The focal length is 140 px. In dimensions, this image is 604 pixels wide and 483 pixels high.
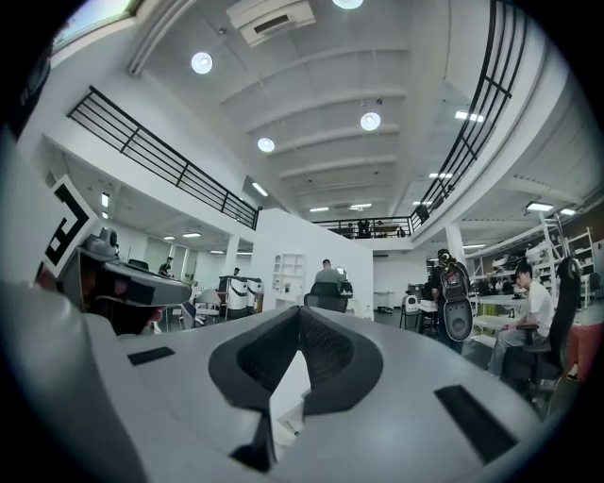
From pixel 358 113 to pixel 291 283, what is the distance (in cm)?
542.4

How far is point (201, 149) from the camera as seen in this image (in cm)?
298.2

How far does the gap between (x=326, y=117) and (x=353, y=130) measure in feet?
3.293

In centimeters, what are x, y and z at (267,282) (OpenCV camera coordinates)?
(-102.2, 127.5, 399.9)

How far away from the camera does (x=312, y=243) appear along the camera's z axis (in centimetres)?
396.1

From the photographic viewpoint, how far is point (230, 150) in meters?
3.795

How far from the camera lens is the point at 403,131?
3310 millimetres

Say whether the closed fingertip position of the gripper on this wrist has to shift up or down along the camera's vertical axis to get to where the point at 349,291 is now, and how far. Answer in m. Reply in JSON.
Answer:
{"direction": "down", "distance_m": 1.212}

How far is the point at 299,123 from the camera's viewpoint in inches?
151.03

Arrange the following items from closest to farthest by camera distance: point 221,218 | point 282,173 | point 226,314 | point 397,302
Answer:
point 226,314 → point 221,218 → point 397,302 → point 282,173

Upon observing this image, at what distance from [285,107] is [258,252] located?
4579 millimetres

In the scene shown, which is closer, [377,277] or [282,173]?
[377,277]

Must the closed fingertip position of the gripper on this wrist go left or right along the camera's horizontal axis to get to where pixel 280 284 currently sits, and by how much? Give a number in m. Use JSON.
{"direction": "left", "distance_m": 0.602}

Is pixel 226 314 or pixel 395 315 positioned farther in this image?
pixel 395 315

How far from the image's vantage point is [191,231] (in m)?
4.154

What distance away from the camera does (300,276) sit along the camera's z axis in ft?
12.366

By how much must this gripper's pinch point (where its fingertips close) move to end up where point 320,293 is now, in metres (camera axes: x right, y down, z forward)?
(0.209, 0.566, 1.429)

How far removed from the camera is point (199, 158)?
2.978 meters

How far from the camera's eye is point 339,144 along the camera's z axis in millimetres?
4492

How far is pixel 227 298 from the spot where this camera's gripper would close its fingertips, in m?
3.579

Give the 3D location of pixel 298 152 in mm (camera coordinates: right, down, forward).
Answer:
(-145, -3336, 4971)

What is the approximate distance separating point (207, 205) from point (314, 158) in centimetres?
423.6

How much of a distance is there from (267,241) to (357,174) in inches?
183.98

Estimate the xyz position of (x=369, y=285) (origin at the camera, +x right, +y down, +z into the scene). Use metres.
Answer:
(1.636, 1.133, 3.197)

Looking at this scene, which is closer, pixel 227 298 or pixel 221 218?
pixel 227 298

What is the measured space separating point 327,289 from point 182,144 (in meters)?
4.408

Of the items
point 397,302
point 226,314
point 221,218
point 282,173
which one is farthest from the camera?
point 282,173
